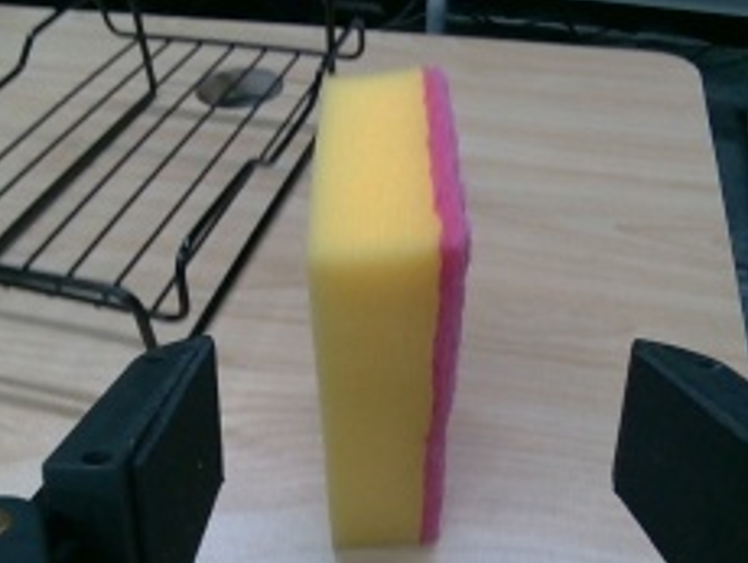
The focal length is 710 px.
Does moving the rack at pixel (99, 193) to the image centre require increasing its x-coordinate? yes
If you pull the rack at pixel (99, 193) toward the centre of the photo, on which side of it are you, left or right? right
